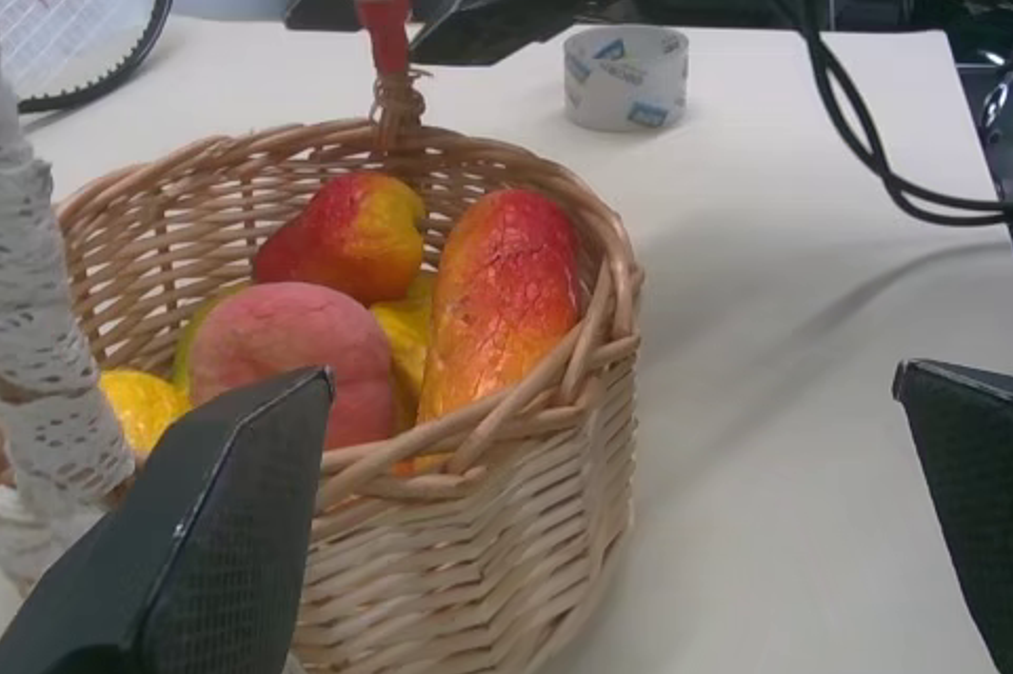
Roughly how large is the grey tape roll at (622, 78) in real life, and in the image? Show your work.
Physical size ≈ 8.2 cm
Edges: (565, 78), (687, 78)
Size in pixels = 687 − 565 = 122 px
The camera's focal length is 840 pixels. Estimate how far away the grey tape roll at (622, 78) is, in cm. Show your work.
Depth = focal length × physical size ÷ size in pixels = 840 × 8.2 ÷ 122 = 56.5 cm
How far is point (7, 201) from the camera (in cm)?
12.4
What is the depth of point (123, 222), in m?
0.290
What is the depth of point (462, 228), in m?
0.263
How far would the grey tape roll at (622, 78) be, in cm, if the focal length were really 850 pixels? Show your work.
Depth = focal length × physical size ÷ size in pixels = 850 × 8.2 ÷ 122 = 57.1 cm
